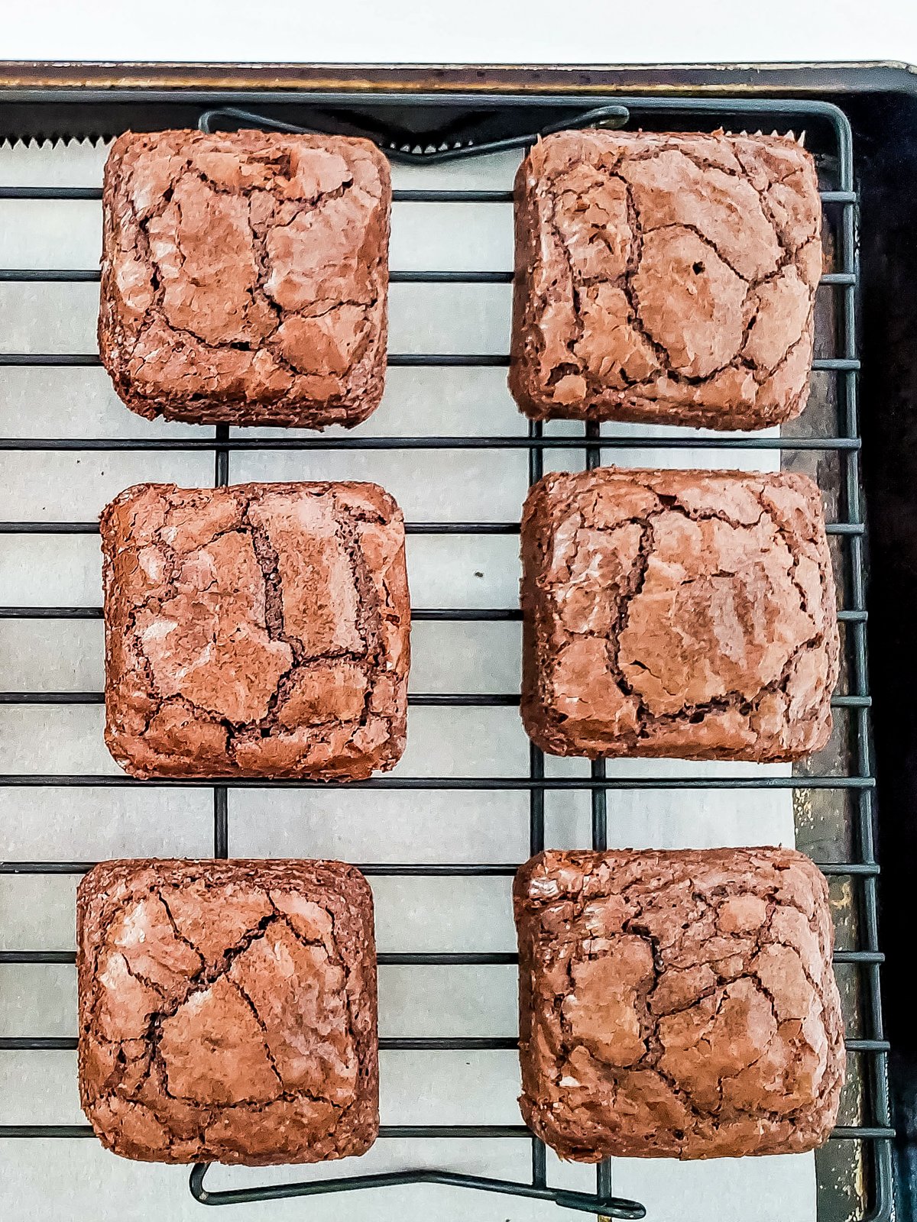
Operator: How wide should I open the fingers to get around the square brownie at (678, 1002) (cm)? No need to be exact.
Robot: around 7 cm
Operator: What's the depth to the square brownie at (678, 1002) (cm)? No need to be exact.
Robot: around 30 cm
